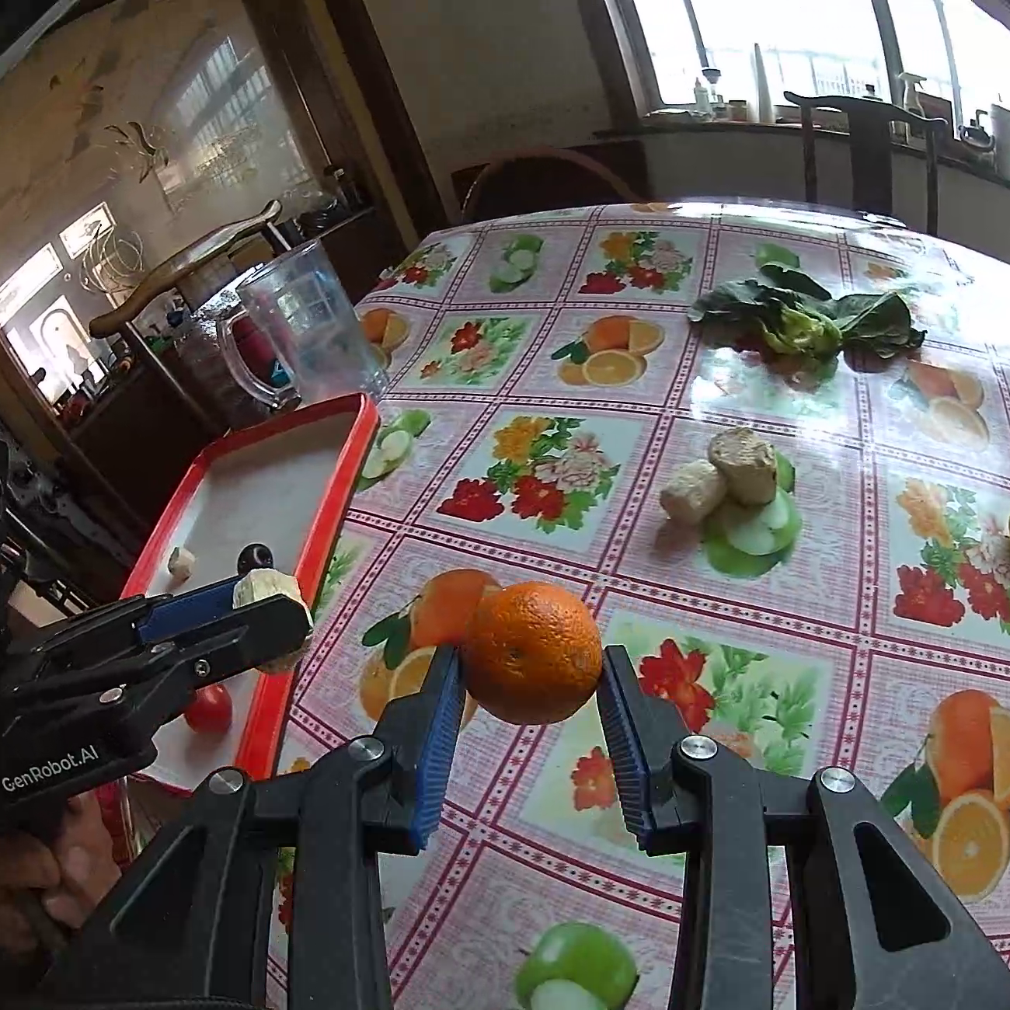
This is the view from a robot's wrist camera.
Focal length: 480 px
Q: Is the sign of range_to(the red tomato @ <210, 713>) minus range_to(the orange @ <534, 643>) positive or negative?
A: positive
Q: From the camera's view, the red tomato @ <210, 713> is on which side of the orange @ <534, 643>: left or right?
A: left
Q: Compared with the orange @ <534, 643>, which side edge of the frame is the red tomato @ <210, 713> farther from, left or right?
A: right
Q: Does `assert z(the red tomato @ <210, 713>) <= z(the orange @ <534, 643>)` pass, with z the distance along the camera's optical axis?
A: no
